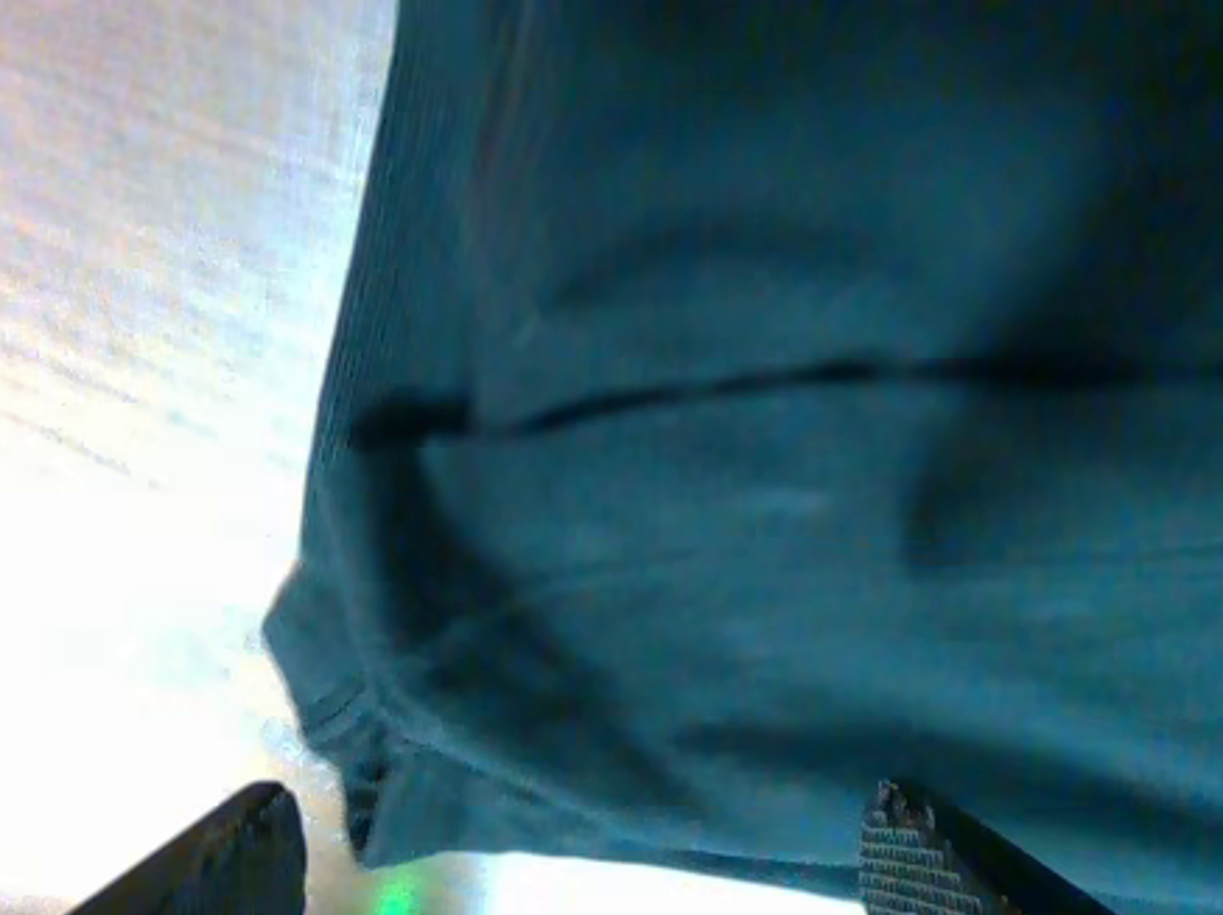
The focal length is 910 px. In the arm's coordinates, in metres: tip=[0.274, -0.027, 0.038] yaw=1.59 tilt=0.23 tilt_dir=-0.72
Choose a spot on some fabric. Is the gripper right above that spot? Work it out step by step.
Fabric: pixel (896, 421)
Going straight down, the gripper lands at: (629, 551)
Error right in the picture: about 0.032 m
Error up in the picture: about 0.025 m
Picture right, in the arm's axes = (cos(yaw), sin(yaw)) = (cos(1.59), sin(1.59)) = (-0.019, 1.000)
Picture up, in the arm's axes = (-sin(yaw), cos(yaw)) = (-1.000, -0.019)
Move = error right * picture right + error up * picture up = 0.032 * (-0.019, 1.000) + 0.025 * (-1.000, -0.019) = (-0.026, 0.032) m
Target = tip + move = (0.274, -0.027) + (-0.026, 0.032) = (0.248, 0.005) m
Distance to move = sqrt((-0.026)^2 + 0.032^2) = 0.041 m
Lined up (within 0.02 m)? 0.041 >= 0.02, so no
